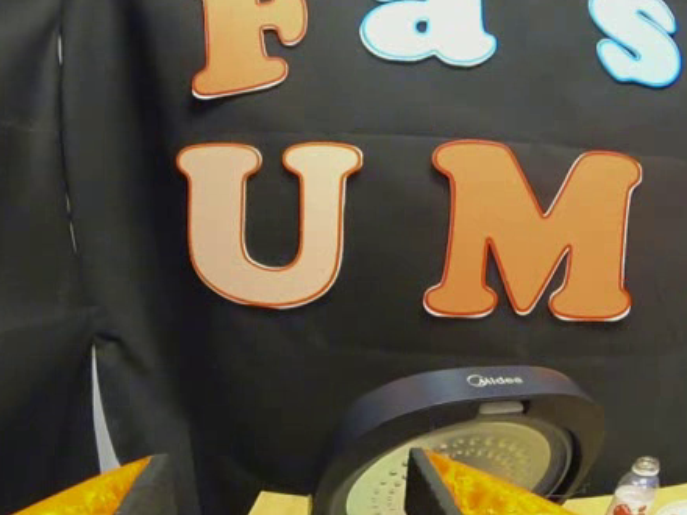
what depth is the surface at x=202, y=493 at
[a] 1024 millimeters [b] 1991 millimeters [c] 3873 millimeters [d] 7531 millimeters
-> [a]
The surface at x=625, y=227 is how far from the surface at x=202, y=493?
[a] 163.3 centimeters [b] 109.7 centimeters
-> [b]
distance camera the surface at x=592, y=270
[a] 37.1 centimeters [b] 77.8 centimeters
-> [b]
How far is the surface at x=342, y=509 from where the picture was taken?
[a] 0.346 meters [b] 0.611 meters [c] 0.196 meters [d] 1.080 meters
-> [a]
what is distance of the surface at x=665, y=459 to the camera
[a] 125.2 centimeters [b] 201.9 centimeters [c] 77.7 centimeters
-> [c]
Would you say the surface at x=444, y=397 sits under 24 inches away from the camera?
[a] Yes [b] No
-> [a]
